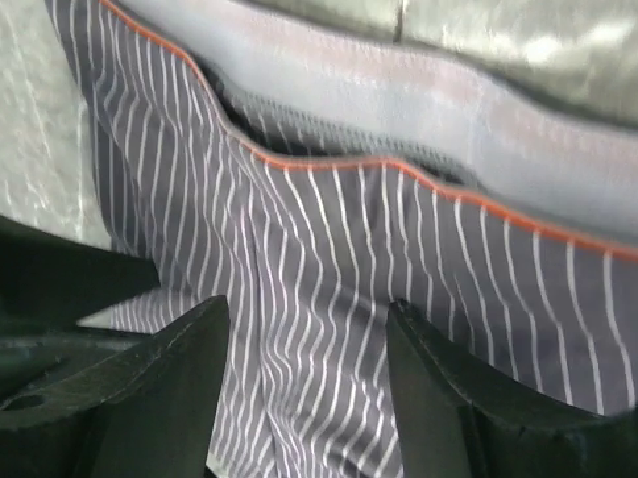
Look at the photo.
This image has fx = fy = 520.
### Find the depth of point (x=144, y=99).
7.4 inches

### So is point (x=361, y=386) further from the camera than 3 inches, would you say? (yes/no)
Yes

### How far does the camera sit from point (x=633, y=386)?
4.0 inches

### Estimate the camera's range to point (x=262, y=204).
6.4 inches

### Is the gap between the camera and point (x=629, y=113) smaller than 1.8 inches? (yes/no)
No

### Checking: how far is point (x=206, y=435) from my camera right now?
4.8 inches

